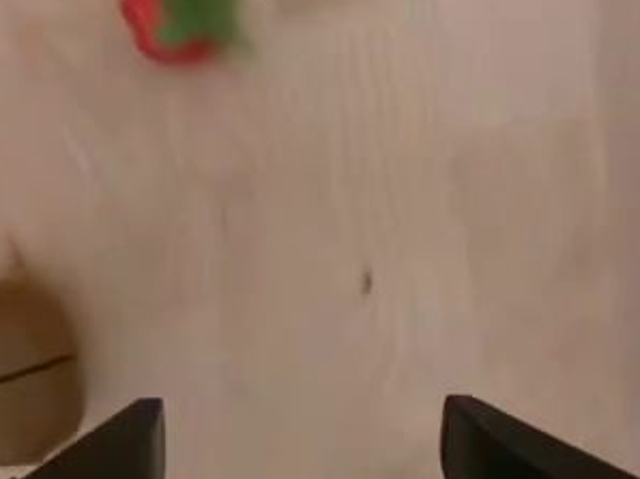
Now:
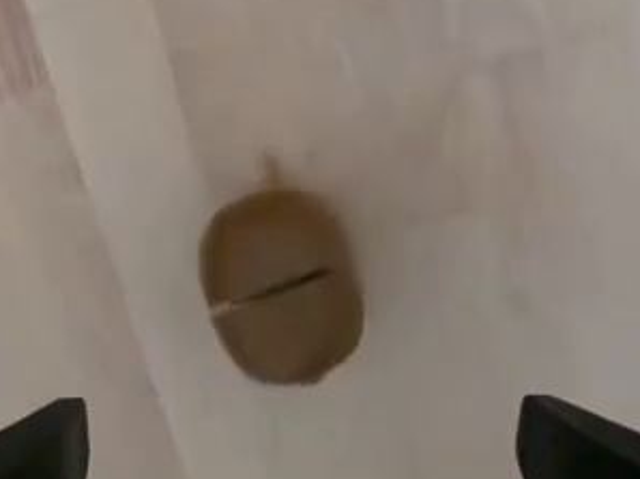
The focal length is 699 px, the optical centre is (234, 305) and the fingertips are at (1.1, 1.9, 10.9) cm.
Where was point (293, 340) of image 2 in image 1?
[12, 426]
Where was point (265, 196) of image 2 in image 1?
out of view
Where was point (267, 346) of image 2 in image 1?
out of view
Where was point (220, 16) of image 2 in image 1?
out of view
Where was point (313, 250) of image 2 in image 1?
[35, 343]
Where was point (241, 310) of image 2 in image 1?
out of view
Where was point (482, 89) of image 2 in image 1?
[201, 202]
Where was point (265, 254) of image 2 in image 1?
out of view
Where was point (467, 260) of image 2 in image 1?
[192, 349]
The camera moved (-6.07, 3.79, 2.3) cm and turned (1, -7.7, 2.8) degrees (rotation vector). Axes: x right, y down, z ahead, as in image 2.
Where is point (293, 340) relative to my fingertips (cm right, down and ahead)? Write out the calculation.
Match in image 1: (12, 426)
Lens distortion: small
With the camera's turn undone = (12, 426) rotated by (-1, 7.7, -2.8) degrees = (117, 443)
Disparity in x = 117 - 293 = -176 px
Pixels from centre = 117 - 234 = -117 px
Depth = (focal length × move right - pixels from centre × move ahead) / disparity = (699 × (-6.07) - (-117) × 2.3) / (-176) = (-4242.93 - (-269.1)) / (-176) = -3973.83 / (-176) = 22.6 cm
Right of the camera = (x - centre x) × depth / focal length = (293 - 234) × 22.6 / 699 = 1.9 cm
Down from the camera = (y - centre y) × depth / focal length = (340 - 305) × 22.6 / 699 = 1.1 cm
From the fingertips = (right, down, depth) - fingertips = (1.9, 1.1, 22.6) - (1.1, 1.9, 10.9) = (0.8, -0.8, 11.7) cm
Is that point where the fingertips would close? no
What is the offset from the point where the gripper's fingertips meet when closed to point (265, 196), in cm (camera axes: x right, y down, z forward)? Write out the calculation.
Match in image 1: out of view, so can't triangulate
Depth by eye ≈ 23.6 cm
Right of the camera = (x - centre x) × depth / focal length = (265 - 234) × 23.6 / 699 = 1.0 cm
Down from the camera = (y - centre y) × depth / focal length = (196 - 305) × 23.6 / 699 = -3.7 cm
From the fingertips = (right, down, depth) - fingertips = (1.0, -3.7, 23.6) - (1.1, 1.9, 10.9) = (-0.1, -5.6, 12.7) cm
Is that point where the fingertips would close? no
